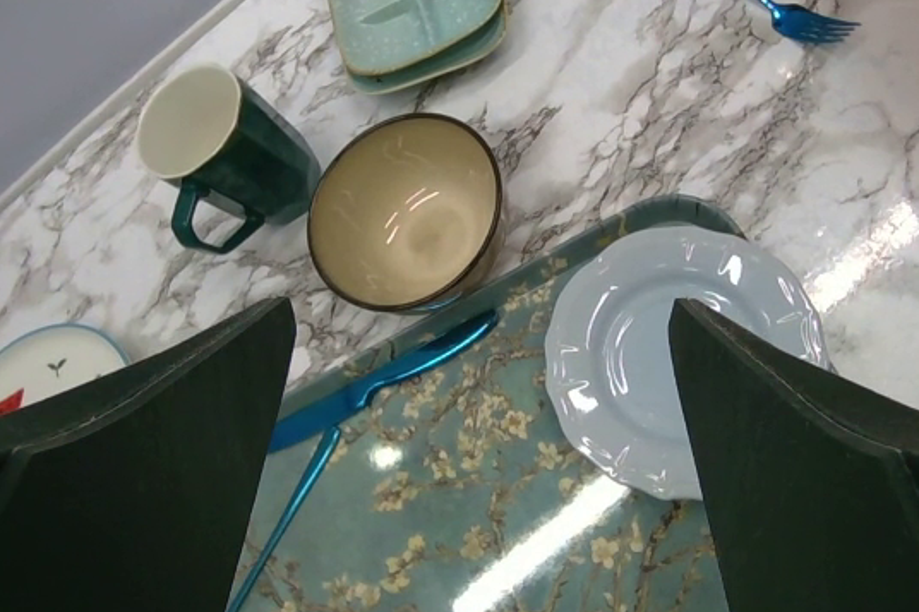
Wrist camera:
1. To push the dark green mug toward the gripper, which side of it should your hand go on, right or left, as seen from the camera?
left
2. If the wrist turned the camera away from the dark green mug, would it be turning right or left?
right
